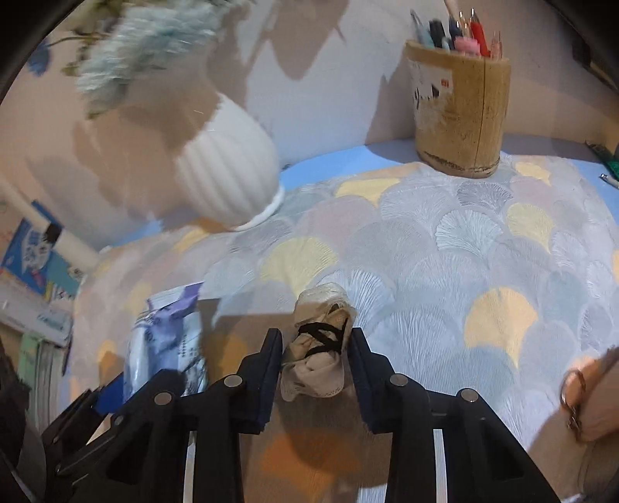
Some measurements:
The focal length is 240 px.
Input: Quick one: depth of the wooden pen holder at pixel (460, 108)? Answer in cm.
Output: 11.8 centimeters.
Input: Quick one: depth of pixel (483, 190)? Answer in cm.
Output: 14.9 centimeters.
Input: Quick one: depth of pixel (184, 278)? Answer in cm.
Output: 20.0 centimeters.
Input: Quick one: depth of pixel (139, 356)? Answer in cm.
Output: 9.8 centimeters.
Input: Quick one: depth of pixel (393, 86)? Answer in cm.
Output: 17.1 centimeters.
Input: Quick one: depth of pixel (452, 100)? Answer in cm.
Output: 11.6 centimeters.
